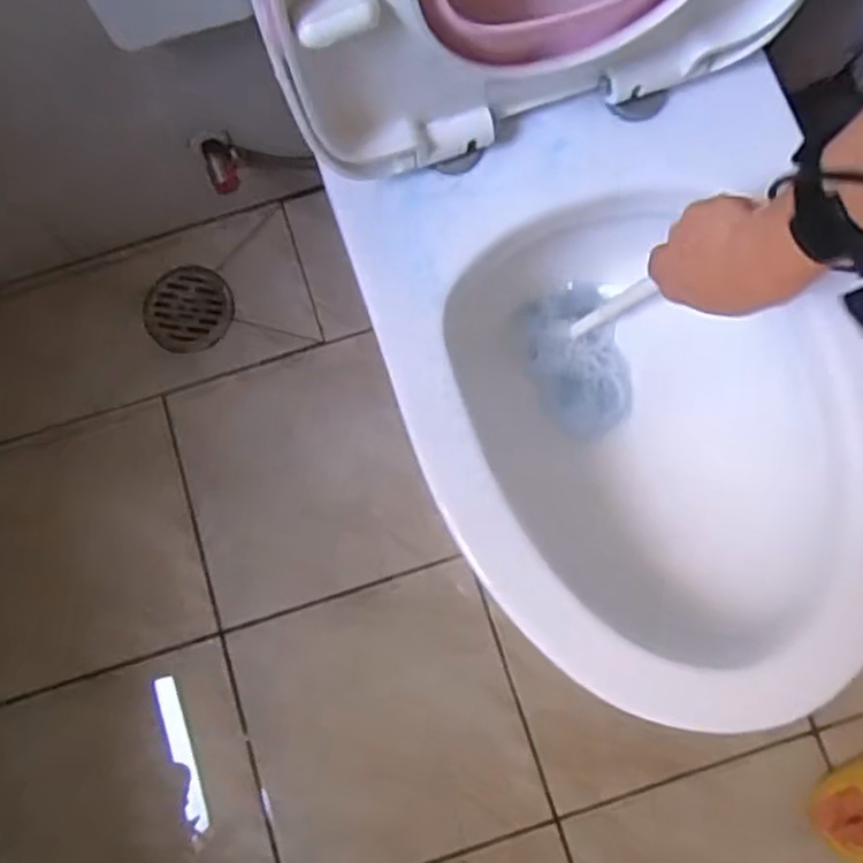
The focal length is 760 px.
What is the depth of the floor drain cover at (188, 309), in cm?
97.3
